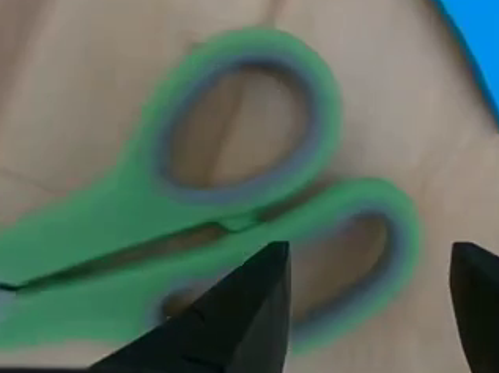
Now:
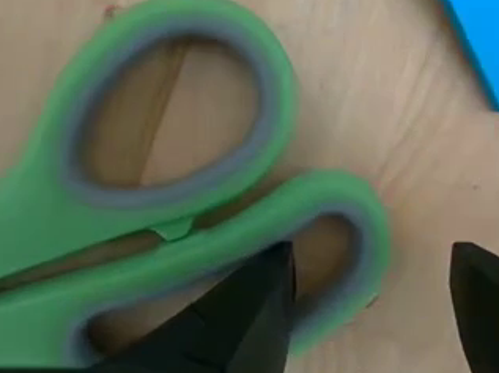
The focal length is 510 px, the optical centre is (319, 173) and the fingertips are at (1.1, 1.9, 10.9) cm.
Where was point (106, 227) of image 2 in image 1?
[181, 218]
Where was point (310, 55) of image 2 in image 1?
[352, 86]
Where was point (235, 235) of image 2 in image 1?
[287, 229]
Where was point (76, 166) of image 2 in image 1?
[161, 167]
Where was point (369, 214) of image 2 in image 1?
[401, 216]
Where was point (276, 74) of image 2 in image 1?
[325, 95]
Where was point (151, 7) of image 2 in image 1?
[229, 41]
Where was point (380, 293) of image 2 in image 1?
[406, 287]
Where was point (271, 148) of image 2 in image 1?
[319, 156]
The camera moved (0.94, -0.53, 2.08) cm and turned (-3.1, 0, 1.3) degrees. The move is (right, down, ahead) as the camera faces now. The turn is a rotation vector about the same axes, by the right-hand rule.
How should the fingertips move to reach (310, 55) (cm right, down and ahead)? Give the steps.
Same point in image 1: (352, 86)
Lens distortion: small
Corrected for the turn = (352, 86) rotated by (3.1, 0, -1.3) degrees = (350, 57)
Disparity in x = 350 − 310 = 40 px
Pixels from centre = 350 − 319 = 31 px
Depth = (focal length × move right − pixels from centre × move ahead) / disparity = (510 × 0.94 − 31 × 2.08) / 40 = (479.4 − 64.48) / 40 = 414.92 / 40 = 10.4 cm
Right of the camera = (x − centre x) × depth / focal length = (310 − 319) × 10.4 / 510 = -0.2 cm
Down from the camera = (y − centre y) × depth / focal length = (55 − 173) × 10.4 / 510 = -2.4 cm
From the fingertips = (right, down, depth) − fingertips = (-0.2, -2.4, 10.4) − (1.1, 1.9, 10.9) = (-1.3, -4.3, -0.5) cm
Between the fingers? no
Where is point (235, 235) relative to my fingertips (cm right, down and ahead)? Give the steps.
Same point in image 1: (287, 229)
Lens distortion: small
Corrected for the turn = (287, 229) rotated by (3.1, 0, -1.3) degrees = (288, 202)
Disparity in x = 288 − 235 = 53 px
Pixels from centre = 288 − 319 = -31 px
Depth = (focal length × move right − pixels from centre × move ahead) / disparity = (510 × 0.94 − (-31) × 2.08) / 53 = (479.4 − (-64.48)) / 53 = 543.88 / 53 = 10.3 cm
Right of the camera = (x − centre x) × depth / focal length = (235 − 319) × 10.3 / 510 = -1.7 cm
Down from the camera = (y − centre y) × depth / focal length = (235 − 173) × 10.3 / 510 = 1.3 cm
From the fingertips = (right, down, depth) − fingertips = (-1.7, 1.3, 10.3) − (1.1, 1.9, 10.9) = (-2.8, -0.6, -0.6) cm
Between the fingers? maybe
